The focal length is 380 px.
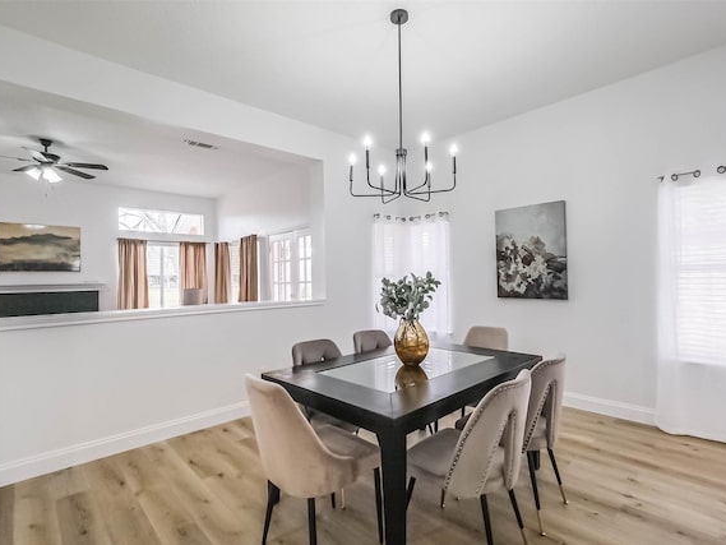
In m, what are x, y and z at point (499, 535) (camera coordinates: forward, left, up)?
(1.87, -0.68, -1.31)

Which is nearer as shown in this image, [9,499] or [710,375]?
[9,499]

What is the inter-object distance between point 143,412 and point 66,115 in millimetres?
2975

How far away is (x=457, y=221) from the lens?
446 centimetres

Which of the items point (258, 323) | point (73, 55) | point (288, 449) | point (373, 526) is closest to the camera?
point (288, 449)

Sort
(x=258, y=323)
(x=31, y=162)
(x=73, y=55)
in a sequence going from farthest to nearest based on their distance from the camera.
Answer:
1. (x=31, y=162)
2. (x=258, y=323)
3. (x=73, y=55)

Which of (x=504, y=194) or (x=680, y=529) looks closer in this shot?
(x=680, y=529)

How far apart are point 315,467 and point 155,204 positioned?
6878 millimetres

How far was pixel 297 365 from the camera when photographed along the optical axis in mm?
2502

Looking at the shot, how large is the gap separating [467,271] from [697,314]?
6.77 feet

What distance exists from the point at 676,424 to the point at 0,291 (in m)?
8.17

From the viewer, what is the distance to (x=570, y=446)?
2.78 m

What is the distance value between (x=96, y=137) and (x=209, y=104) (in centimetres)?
193

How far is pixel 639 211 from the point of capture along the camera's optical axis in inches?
125

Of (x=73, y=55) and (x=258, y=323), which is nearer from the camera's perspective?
(x=73, y=55)

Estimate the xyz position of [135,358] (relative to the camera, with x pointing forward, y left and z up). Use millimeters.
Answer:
(3096, 1818, -685)

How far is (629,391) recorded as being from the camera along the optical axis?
324cm

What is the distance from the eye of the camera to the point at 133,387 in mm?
3073

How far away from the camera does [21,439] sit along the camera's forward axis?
2.58 meters

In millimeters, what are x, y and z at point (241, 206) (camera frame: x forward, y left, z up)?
(6836, 2158, 1186)

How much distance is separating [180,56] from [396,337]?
2583mm

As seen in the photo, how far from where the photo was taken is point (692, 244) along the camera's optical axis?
2860 mm

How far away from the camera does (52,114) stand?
3781 millimetres
